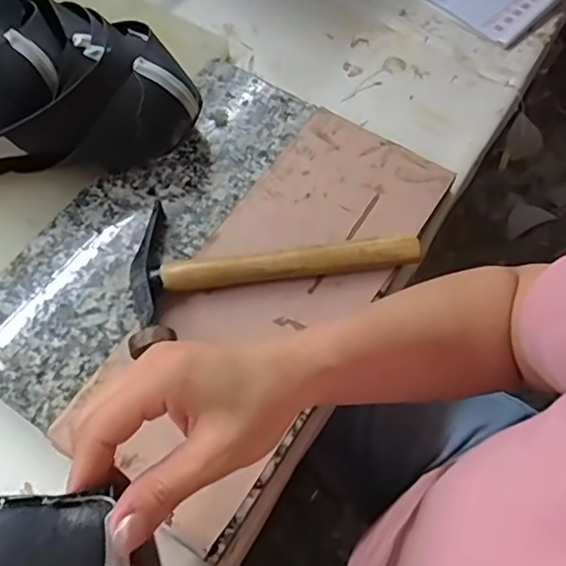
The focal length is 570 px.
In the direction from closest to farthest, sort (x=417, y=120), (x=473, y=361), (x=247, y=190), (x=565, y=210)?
(x=473, y=361), (x=247, y=190), (x=417, y=120), (x=565, y=210)

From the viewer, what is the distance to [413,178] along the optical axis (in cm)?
52.6

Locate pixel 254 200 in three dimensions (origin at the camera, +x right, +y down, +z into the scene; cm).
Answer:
(-2.6, -7.5, 51.5)

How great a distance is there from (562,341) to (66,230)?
1.301ft

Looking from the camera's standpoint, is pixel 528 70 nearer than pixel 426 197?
No

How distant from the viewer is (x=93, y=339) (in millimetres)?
459

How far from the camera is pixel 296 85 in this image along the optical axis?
1.950 ft

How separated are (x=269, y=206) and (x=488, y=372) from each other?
236mm

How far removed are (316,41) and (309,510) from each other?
2.642 ft

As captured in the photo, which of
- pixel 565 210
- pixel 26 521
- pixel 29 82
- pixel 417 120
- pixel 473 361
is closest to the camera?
pixel 26 521

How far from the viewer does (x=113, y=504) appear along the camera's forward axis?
262 millimetres

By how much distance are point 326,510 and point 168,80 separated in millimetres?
848

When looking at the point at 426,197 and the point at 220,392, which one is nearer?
the point at 220,392

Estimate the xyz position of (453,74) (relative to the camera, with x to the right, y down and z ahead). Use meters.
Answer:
(0.188, -0.229, 0.616)

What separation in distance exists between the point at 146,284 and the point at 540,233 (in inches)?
46.02

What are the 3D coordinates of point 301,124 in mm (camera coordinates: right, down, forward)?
(18, -156, 552)

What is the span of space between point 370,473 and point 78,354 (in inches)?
28.62

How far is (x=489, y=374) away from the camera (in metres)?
0.383

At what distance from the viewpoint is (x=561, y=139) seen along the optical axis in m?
1.416

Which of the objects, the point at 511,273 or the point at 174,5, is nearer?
the point at 511,273

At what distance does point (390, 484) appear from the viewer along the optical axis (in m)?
1.046

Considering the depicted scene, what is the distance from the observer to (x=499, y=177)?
140.2cm

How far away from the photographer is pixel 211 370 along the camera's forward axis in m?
0.266
